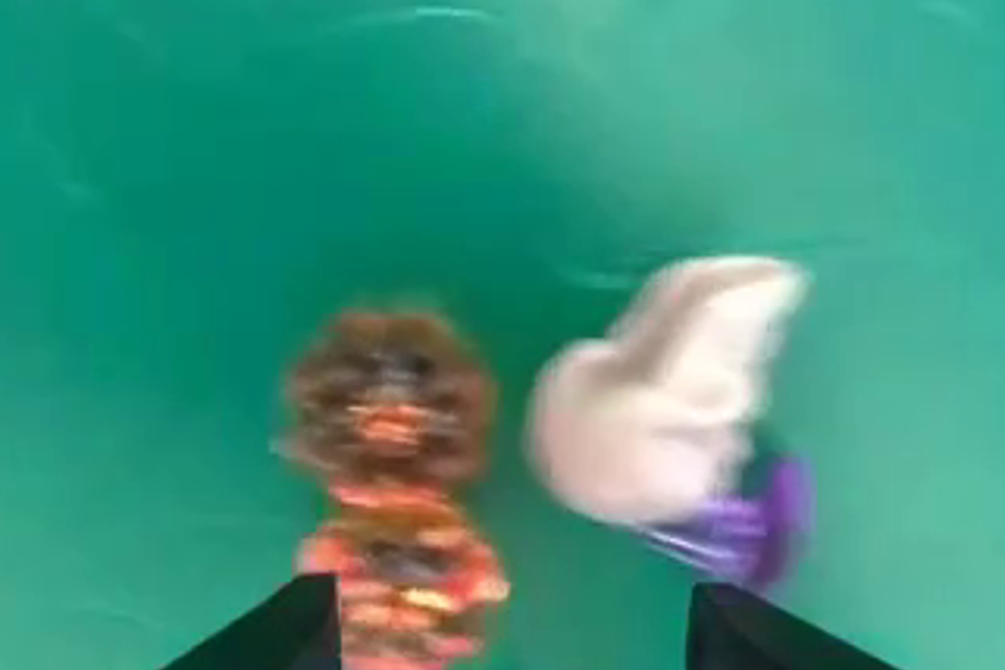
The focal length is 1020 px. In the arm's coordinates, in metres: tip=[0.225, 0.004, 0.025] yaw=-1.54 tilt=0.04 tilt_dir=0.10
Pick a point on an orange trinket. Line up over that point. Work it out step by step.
Orange trinket: pixel (392, 493)
Where the gripper would land: (512, 564)
Gap right in the image: about -0.015 m
Gap up in the image: about 0.011 m
Image right, in the arm's axes = (cos(yaw), sin(yaw)) = (cos(-1.54), sin(-1.54)) = (0.031, -1.000)
Image up, in the arm's axes = (-sin(yaw), cos(yaw)) = (1.000, 0.031)
Move = gap right * image right + gap up * image up = -0.015 * (0.031, -1.000) + 0.011 * (1.000, 0.031) = (0.011, 0.015) m
Target = tip + move = (0.225, 0.004) + (0.011, 0.015) = (0.236, 0.019) m
Distance to move = sqrt(0.011^2 + 0.015^2) = 0.019 m
Lined up before the move (within 0.02 m)? 0.019 < 0.02, so yes
